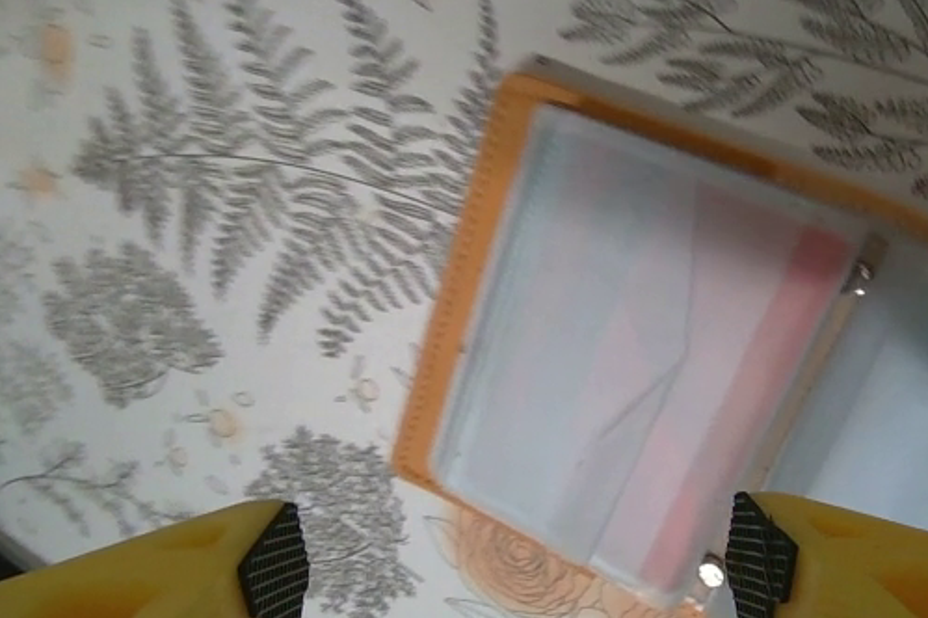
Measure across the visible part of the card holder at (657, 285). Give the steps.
True size: about 9.6 cm
Edge pixels: (599, 573), (765, 156)
Size in pixels = sqrt((765 - 599)^2 + (573 - 156)^2) = 449 px
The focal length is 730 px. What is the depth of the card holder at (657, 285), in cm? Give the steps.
Depth = focal length * true size / size in pixels = 730 * 9.6 / 449 = 15.6 cm
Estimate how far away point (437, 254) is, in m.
0.173
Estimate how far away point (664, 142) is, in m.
0.139
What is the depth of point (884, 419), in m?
0.130
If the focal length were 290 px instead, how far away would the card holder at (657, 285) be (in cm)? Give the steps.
Depth = focal length * true size / size in pixels = 290 * 9.6 / 449 = 6.2 cm
